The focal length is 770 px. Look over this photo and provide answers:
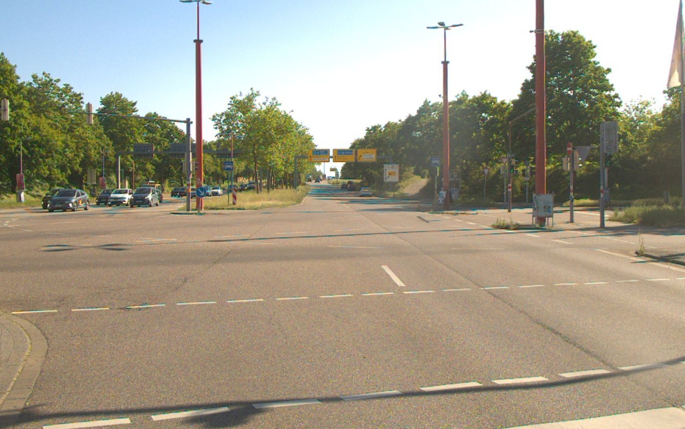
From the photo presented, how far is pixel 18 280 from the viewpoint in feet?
41.2

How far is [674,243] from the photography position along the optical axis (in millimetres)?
21783

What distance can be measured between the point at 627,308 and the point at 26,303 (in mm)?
8118

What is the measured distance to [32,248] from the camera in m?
18.9

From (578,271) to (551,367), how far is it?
8.39m

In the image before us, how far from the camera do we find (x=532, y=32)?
32014 millimetres

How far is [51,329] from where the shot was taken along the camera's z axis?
857 centimetres

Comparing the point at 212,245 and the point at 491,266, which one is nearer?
the point at 491,266

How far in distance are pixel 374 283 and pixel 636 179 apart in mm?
61433

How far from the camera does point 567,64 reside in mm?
65373

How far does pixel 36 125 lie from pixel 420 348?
74772mm

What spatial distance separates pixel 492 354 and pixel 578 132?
60.7 meters

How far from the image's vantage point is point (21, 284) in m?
12.2

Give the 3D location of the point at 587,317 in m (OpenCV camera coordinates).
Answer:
(3.03, 1.21, 9.65)

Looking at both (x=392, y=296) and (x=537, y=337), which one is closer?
(x=537, y=337)

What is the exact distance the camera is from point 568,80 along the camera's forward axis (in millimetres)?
64721

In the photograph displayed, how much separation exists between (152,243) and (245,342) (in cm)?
1355

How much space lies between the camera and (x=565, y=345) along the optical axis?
785cm

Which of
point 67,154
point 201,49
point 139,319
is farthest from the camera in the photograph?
point 67,154

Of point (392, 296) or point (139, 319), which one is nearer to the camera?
point (139, 319)

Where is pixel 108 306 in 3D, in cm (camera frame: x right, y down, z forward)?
(-313, 118, 1019)

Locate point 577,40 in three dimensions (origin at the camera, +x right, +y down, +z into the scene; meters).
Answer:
(20.32, -14.33, 66.64)

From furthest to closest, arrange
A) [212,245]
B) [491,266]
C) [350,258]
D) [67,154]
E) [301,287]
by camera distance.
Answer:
1. [67,154]
2. [212,245]
3. [350,258]
4. [491,266]
5. [301,287]
